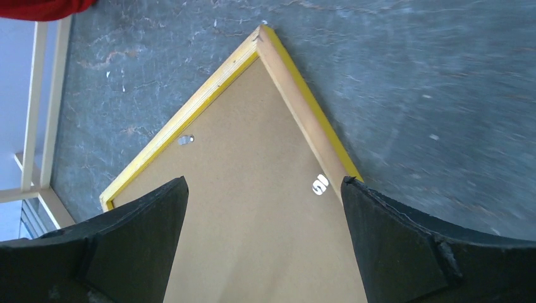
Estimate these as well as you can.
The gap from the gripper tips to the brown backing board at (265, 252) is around 12.5 centimetres.
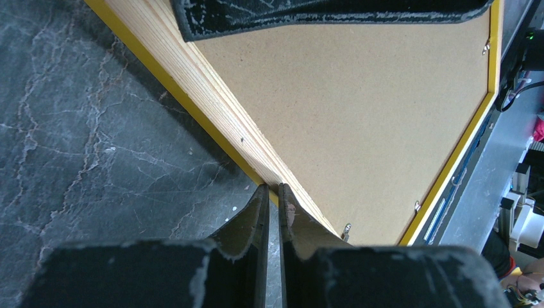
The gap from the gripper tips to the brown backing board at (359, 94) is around 9.6 centimetres.
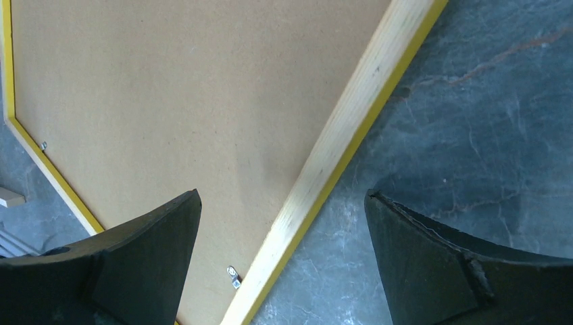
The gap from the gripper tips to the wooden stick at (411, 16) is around 10.0 centimetres.
